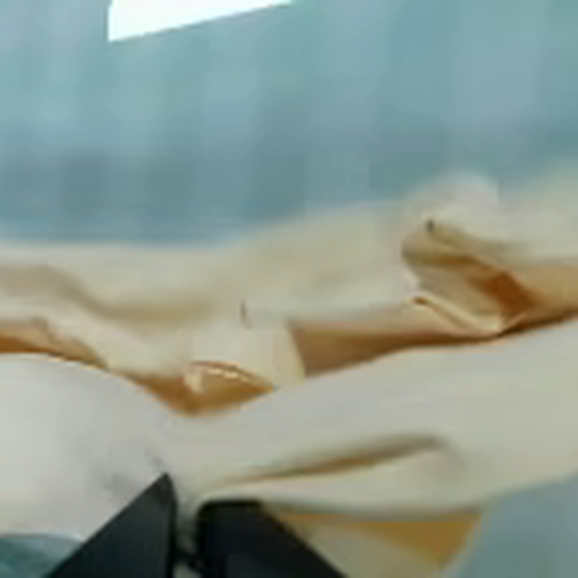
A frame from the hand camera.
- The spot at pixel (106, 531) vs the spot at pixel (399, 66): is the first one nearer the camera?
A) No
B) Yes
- B)
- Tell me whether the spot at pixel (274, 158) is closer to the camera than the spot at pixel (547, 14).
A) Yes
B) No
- B)
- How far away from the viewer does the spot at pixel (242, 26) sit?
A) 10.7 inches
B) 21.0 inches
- B)
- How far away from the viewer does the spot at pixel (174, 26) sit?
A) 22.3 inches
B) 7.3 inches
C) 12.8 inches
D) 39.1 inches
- A)
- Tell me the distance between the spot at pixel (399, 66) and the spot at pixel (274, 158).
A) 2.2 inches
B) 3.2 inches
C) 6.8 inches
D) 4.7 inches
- B)
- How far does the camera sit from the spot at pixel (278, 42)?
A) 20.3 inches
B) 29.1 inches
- A)
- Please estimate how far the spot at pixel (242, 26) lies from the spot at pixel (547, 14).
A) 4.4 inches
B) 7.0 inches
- B)
